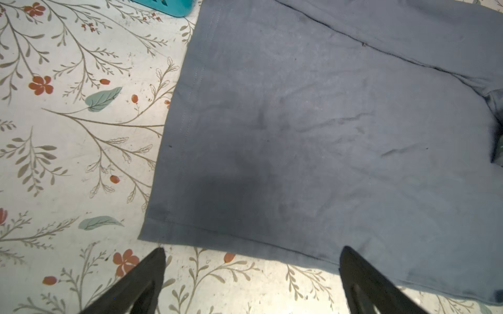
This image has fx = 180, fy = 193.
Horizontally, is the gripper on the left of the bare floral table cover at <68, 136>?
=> no
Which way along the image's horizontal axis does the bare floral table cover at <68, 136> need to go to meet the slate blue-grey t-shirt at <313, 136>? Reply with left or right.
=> right
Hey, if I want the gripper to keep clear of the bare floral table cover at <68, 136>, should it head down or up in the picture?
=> down
